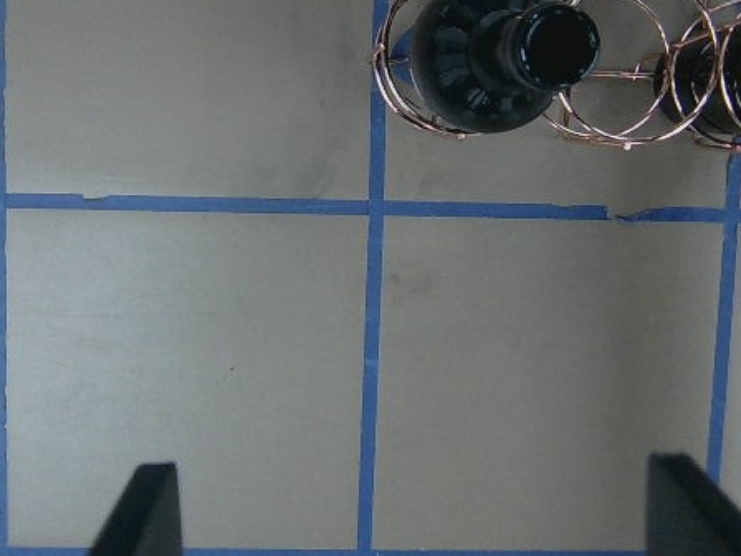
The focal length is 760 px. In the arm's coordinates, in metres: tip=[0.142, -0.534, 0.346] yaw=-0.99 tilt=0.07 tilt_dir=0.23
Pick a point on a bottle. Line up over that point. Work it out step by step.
Bottle: at (497, 47)
Spot straight below the gripper: (358, 268)
Gap right in the image ~ 0.045 m
Gap up in the image ~ 0.107 m
Image right, in the arm's axes = (cos(yaw), sin(yaw)) = (cos(-0.99), sin(-0.99)) = (0.549, -0.836)
Image up, in the arm's axes = (-sin(yaw), cos(yaw)) = (0.836, 0.549)
Move = gap right * image right + gap up * image up = 0.045 * (0.549, -0.836) + 0.107 * (0.836, 0.549) = (0.114, 0.021) m
New position = tip + move = (0.142, -0.534) + (0.114, 0.021) = (0.256, -0.513) m
Length of the move = sqrt(0.114**2 + 0.021**2) = 0.116 m
Already lined up (within 0.02 m)? 0.116 >= 0.02, so no
